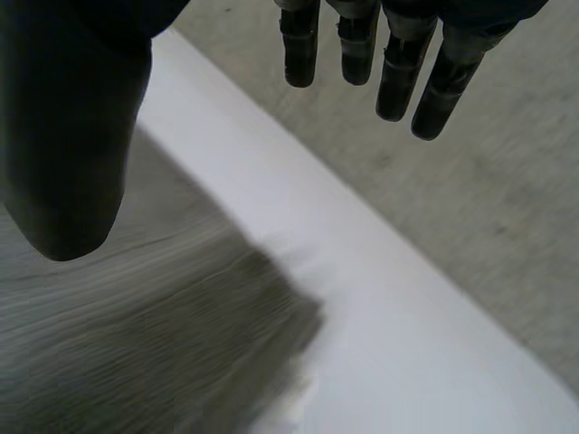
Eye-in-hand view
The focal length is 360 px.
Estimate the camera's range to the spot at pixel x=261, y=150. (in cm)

51.9 centimetres.

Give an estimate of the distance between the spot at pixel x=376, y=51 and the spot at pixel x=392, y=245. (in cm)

30.8 centimetres.

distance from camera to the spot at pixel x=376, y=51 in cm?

56.3 centimetres.

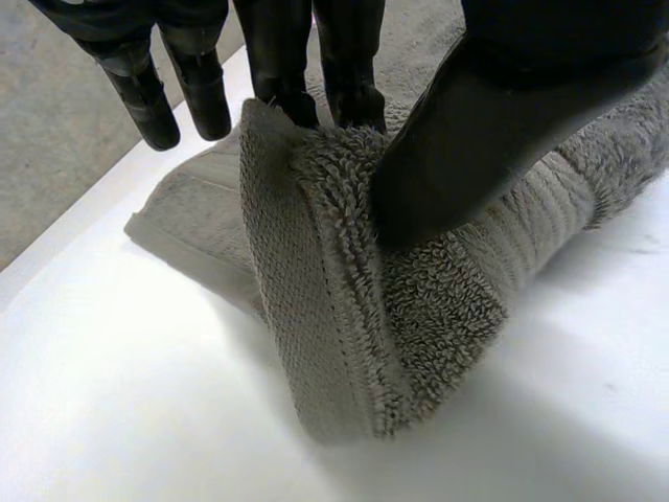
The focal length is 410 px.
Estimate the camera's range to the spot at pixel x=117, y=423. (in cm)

24.6 centimetres.

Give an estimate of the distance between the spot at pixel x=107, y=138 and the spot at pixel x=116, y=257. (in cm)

26.4 centimetres.

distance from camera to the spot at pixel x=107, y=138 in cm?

54.7 centimetres.

